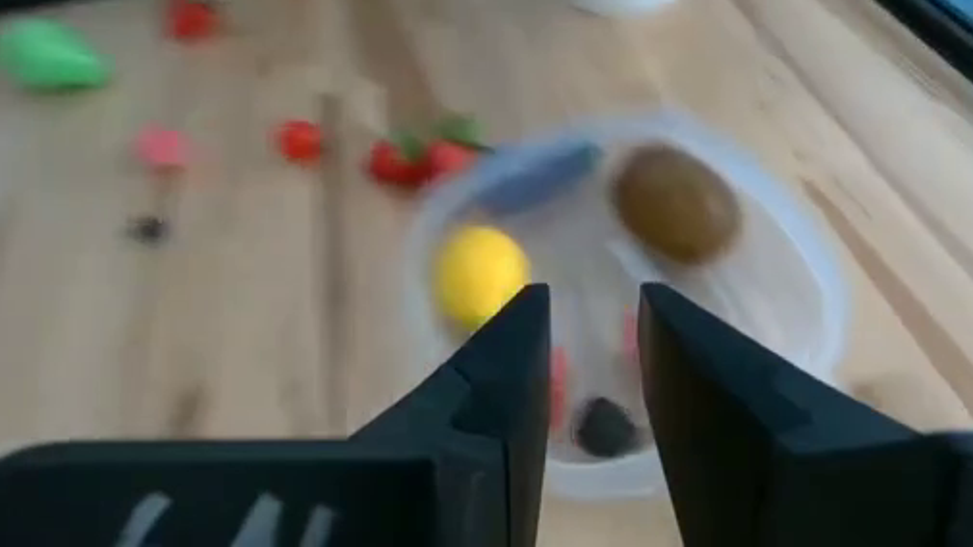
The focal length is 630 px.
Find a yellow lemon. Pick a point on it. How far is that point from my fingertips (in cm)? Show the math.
Where the fingertips would meet: at (605, 310), depth ≈ 10.9 cm
Yellow lemon: at (482, 260), depth ≈ 28.1 cm
Forward = object depth − fingertip depth = 28.1 − 10.9 = 17.2 cm
Right of the fingertips ≈ -3.8 cm
Down from the fingertips ≈ 0.7 cm
Straight-line distance = √(forward² + right² + down²) = √(17.2² + (-3.8)² + 0.7²) = 17.6 cm
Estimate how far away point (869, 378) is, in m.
0.274
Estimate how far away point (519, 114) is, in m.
0.407
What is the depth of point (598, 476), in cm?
25.7
